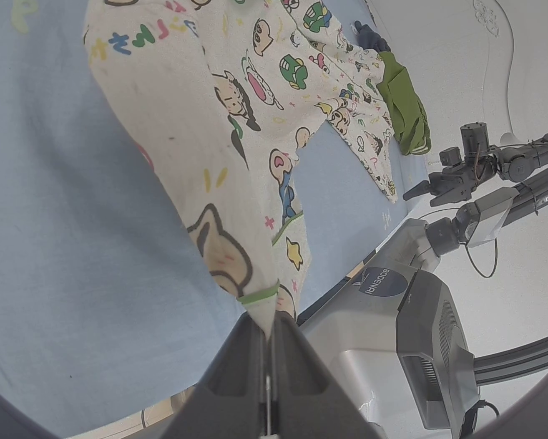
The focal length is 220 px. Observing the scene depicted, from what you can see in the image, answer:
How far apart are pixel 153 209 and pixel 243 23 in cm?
18.7

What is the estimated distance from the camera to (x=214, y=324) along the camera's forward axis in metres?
0.140

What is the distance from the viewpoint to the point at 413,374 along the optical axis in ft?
0.574

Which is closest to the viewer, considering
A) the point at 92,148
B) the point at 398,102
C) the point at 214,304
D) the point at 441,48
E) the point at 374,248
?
the point at 92,148

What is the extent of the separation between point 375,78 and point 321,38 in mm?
260

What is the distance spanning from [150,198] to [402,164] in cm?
63.2

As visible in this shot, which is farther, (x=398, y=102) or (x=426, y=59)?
(x=426, y=59)

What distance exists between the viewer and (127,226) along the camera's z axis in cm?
10.8

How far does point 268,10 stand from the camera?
7.05 inches

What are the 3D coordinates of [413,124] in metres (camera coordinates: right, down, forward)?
(0.410, -0.267, 0.533)

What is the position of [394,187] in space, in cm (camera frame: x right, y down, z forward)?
(25.2, -6.4, 41.6)

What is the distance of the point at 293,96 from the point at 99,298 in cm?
25.3

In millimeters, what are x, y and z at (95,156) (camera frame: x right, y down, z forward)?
(-100, -33, 96)

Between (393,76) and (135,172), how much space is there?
2.095 feet

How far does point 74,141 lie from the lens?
0.285 ft

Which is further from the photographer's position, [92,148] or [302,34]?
[302,34]

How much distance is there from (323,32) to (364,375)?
16.93 inches

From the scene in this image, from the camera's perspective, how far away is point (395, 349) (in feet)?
0.598

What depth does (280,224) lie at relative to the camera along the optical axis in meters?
0.145

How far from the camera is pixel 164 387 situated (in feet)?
0.361

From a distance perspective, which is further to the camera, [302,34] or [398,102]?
[398,102]

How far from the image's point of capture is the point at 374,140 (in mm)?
370

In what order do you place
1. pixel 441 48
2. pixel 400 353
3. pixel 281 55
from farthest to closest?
pixel 441 48 > pixel 281 55 > pixel 400 353
